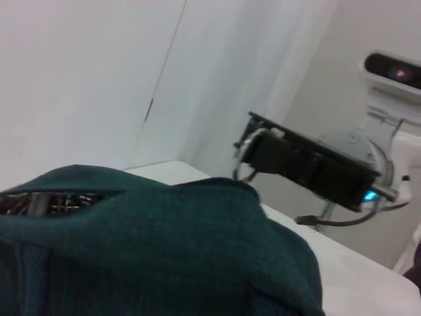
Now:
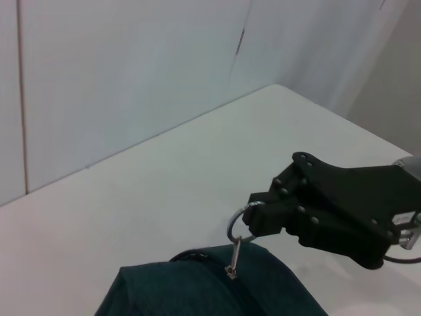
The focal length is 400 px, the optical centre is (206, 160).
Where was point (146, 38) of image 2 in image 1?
[68, 76]
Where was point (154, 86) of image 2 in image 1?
[69, 127]
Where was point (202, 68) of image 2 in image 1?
[114, 122]
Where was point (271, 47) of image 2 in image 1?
[175, 122]
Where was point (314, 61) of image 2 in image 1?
[211, 149]
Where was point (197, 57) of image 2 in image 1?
[111, 110]
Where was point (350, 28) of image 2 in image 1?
[239, 128]
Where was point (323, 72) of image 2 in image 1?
[218, 162]
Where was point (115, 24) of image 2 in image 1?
[42, 54]
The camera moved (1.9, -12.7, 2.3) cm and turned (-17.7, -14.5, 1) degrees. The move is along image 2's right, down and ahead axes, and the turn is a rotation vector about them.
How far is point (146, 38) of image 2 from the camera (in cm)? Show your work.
Match in image 1: (68, 76)
Lens distortion: small
Corrected for the turn = (68, 76) rotated by (17.7, 14.5, -1) degrees = (163, -56)
Disparity in y = -56 - 38 = -94 px
Pixels from centre = -56 - 160 = -216 px
Depth = (focal length * move down - pixels from centre * move ahead) / disparity = (400 * (-12.7) - (-216) * 2.3) / (-94) = (-5080 - (-496.8)) / (-94) = -4583.2 / (-94) = 48.8 cm
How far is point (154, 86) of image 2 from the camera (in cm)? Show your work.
Match in image 1: (69, 127)
Lens distortion: small
Corrected for the turn = (69, 127) rotated by (17.7, 14.5, -1) degrees = (168, 2)
Disparity in y = 2 - 86 = -84 px
Pixels from centre = 2 - 160 = -158 px
Depth = (focal length * move down - pixels from centre * move ahead) / disparity = (400 * (-12.7) - (-158) * 2.3) / (-84) = (-5080 - (-363.4)) / (-84) = -4716.6 / (-84) = 56.2 cm
